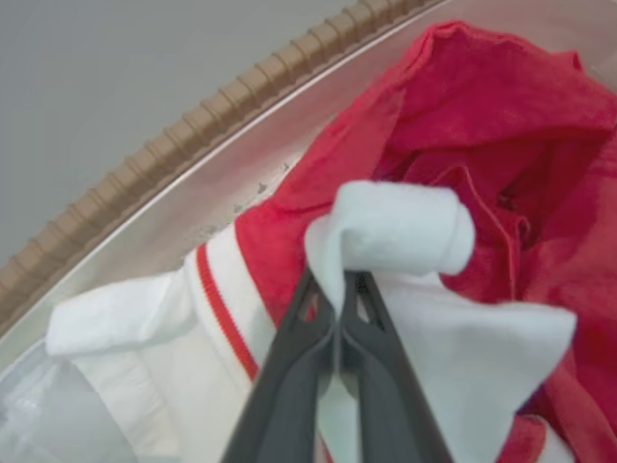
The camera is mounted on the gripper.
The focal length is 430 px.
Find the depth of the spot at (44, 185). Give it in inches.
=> 11.6 in
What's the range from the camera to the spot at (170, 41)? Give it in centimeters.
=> 32.3 cm
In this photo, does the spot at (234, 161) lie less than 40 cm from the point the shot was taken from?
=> Yes
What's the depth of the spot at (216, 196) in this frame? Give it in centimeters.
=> 17.3 cm
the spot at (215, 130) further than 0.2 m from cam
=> No
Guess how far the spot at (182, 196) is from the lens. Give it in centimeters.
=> 16.2 cm
